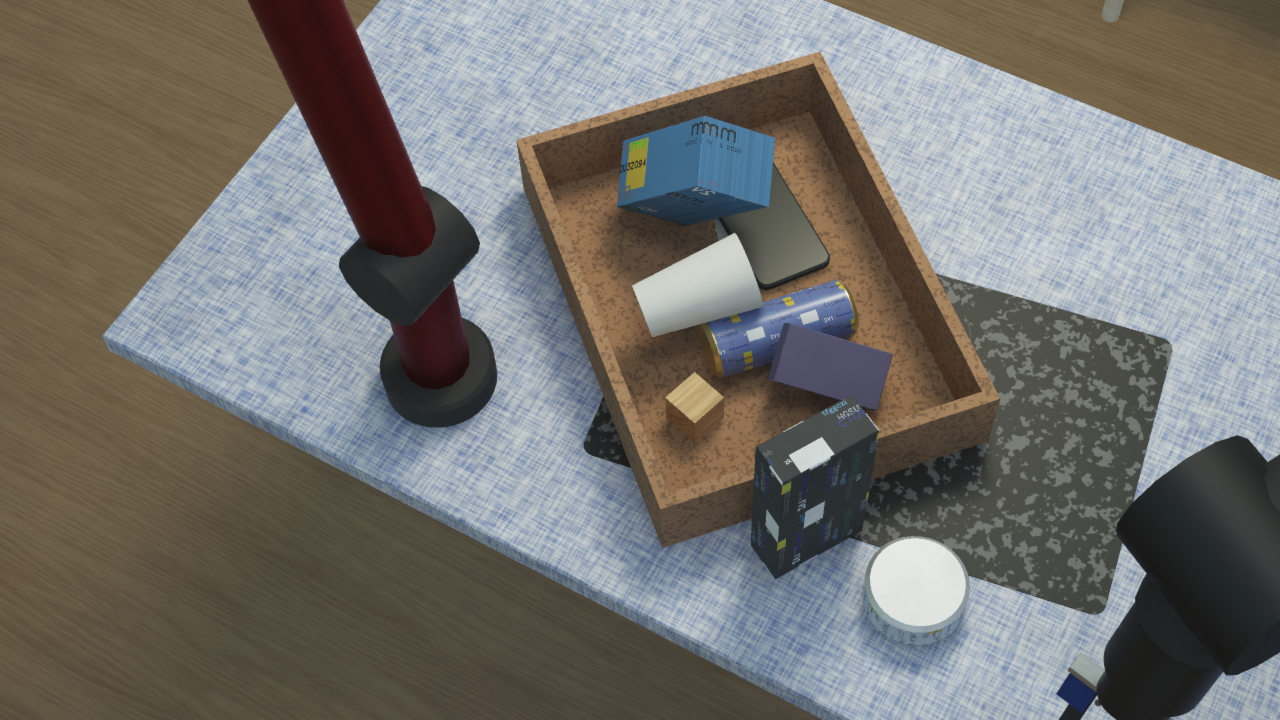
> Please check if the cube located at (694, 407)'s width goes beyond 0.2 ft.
no
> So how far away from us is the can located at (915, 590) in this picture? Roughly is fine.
Judging by eye, the can located at (915, 590) is 5 ft from the camera.
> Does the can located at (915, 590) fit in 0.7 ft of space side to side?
yes
